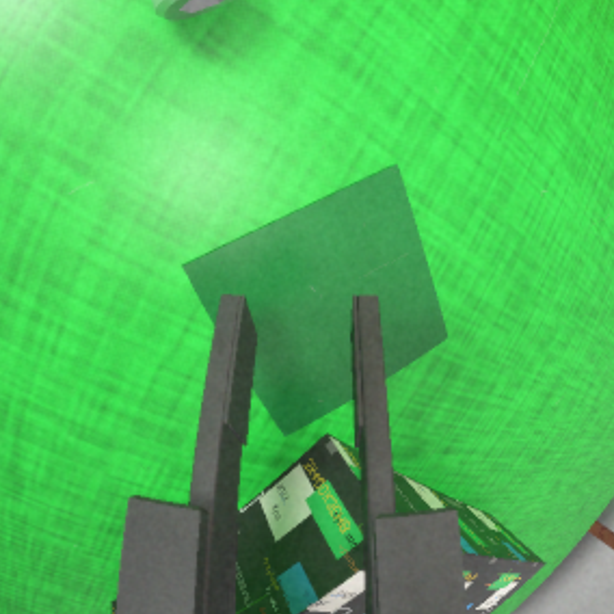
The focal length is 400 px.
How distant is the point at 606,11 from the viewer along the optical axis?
0.147 meters

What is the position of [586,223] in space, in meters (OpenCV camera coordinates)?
(0.165, -0.040, 0.194)

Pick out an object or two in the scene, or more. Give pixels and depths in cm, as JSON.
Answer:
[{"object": "box", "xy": [325, 582], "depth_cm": 12.6}, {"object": "tile", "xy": [316, 288], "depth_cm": 14.6}]

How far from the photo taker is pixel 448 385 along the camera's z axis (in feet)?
0.636

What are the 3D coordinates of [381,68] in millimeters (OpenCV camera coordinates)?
(26, -84, 124)

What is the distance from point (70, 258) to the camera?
11.6 centimetres

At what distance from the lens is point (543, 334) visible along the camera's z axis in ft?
0.692

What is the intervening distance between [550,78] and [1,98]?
0.234 m

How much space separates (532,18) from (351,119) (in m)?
0.116

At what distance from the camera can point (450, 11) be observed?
122mm

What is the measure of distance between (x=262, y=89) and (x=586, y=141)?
0.183m

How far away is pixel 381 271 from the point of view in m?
0.152

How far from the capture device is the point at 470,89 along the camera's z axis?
0.138 metres

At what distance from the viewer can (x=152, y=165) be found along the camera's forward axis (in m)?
0.114
